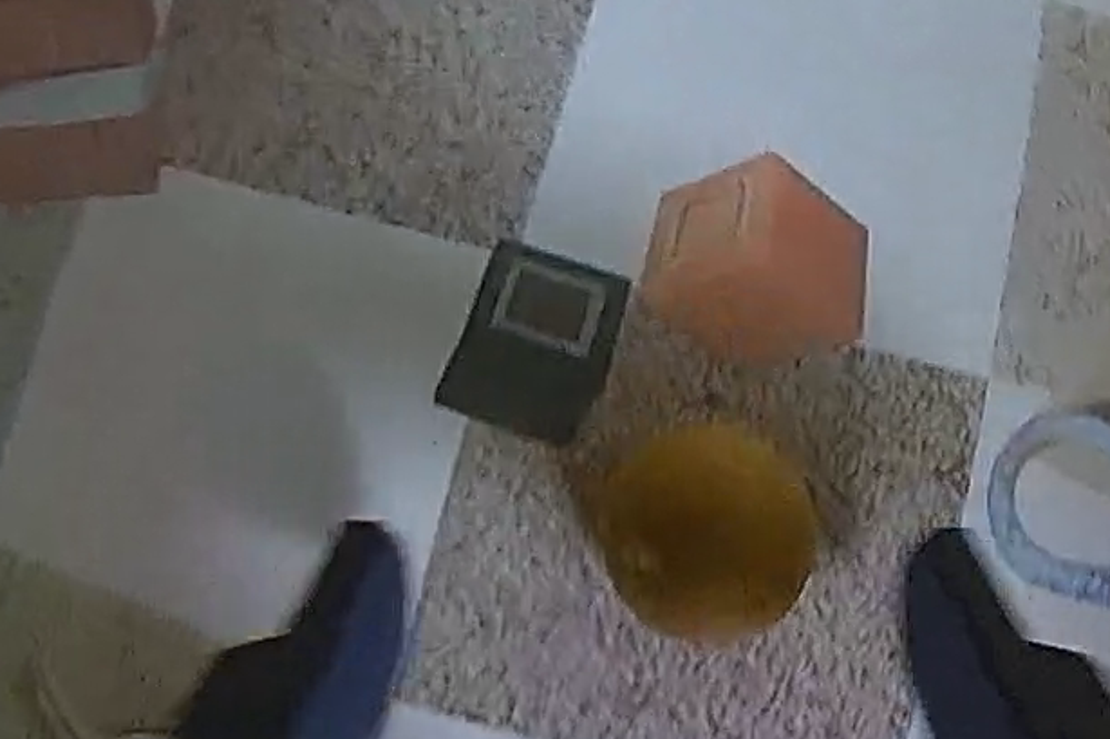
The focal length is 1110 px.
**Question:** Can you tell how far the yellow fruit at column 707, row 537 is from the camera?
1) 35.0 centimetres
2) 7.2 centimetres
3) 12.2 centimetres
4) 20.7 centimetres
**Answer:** 3

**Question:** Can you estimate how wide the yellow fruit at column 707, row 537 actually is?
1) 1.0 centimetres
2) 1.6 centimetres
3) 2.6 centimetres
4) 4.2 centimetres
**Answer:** 3

